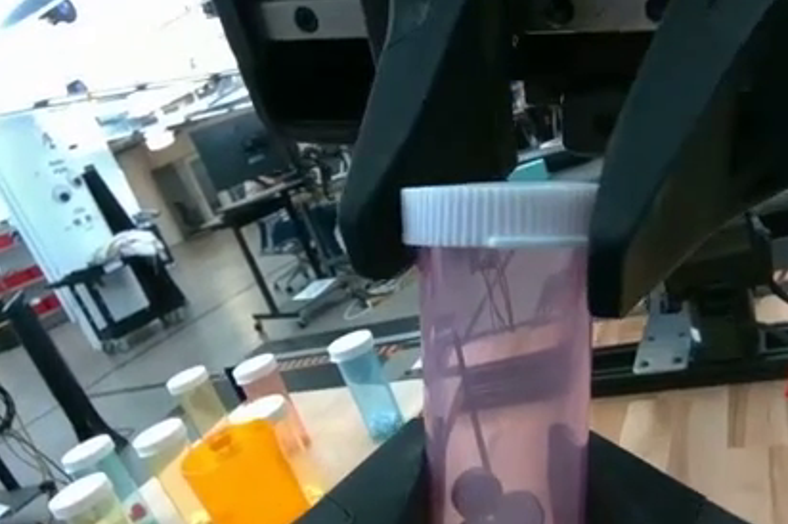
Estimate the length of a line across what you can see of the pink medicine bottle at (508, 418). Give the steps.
True size ≈ 2.2 cm
Edges: (425, 418), (588, 418)
Apparent size = 588 − 425 = 163 px
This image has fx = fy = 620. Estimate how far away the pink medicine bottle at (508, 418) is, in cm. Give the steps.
Depth = focal length × true size / apparent size = 620 × 2.2 / 163 = 8.4 cm
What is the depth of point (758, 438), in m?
0.474
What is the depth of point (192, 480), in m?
0.268
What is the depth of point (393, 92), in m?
0.087
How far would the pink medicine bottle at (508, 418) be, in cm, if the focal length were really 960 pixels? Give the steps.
Depth = focal length × true size / apparent size = 960 × 2.2 / 163 = 13.0 cm
